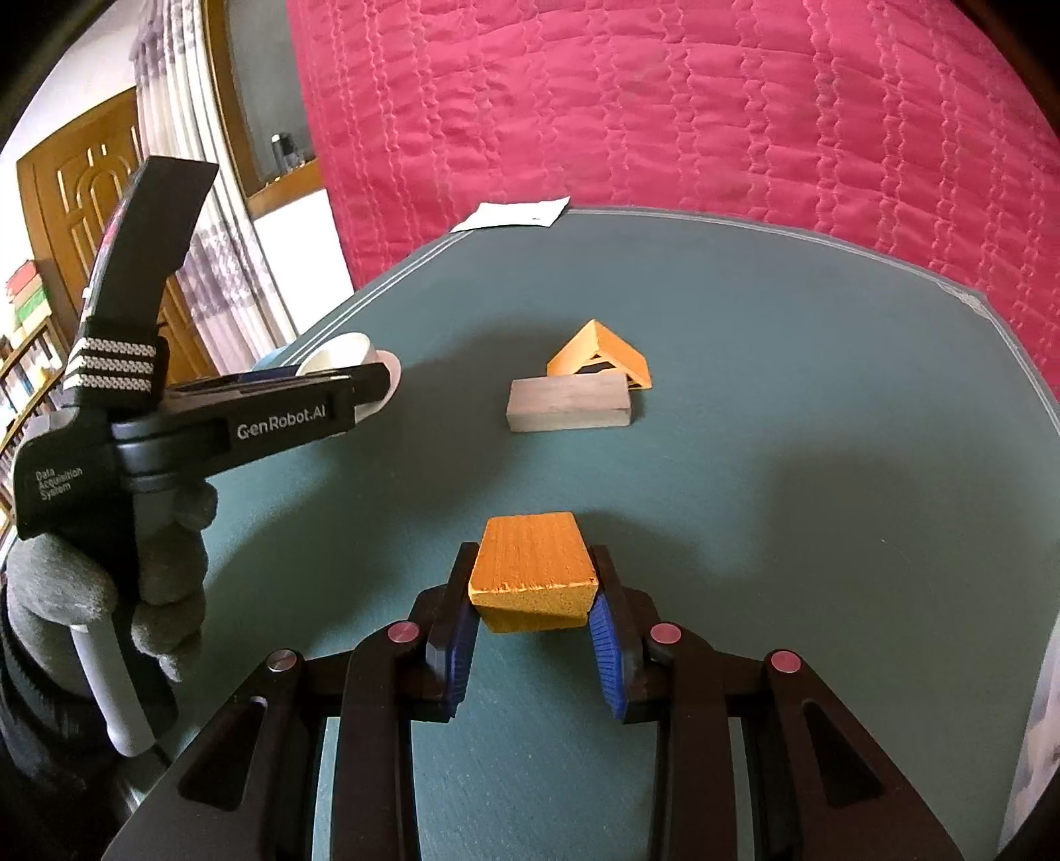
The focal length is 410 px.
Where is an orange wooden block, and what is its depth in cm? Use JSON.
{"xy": [534, 570], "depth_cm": 9.7}
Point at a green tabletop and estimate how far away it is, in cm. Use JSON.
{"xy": [795, 398], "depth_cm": 19.0}
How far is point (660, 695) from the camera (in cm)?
6.2
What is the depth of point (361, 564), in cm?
16.3
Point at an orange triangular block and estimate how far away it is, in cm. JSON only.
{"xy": [600, 355], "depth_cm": 19.8}
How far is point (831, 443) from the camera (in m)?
0.165
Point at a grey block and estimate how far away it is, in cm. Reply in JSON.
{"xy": [567, 411], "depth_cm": 19.0}
